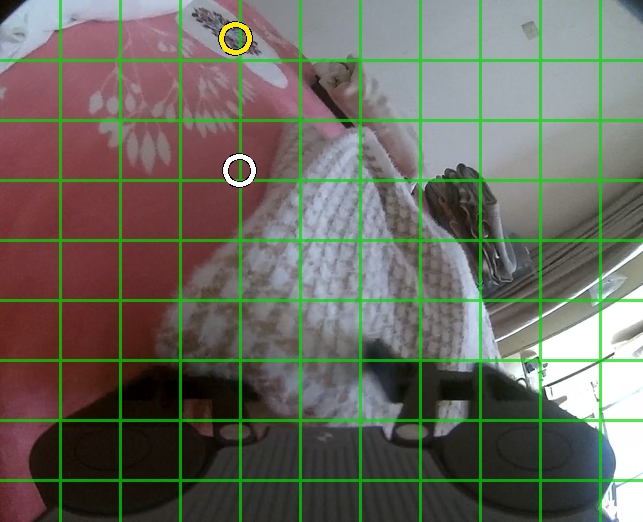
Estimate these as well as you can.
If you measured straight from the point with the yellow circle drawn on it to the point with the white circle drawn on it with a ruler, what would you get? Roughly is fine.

About 12 in

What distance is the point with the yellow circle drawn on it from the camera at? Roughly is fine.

About 13 in

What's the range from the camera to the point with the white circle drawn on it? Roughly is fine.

About 8 in

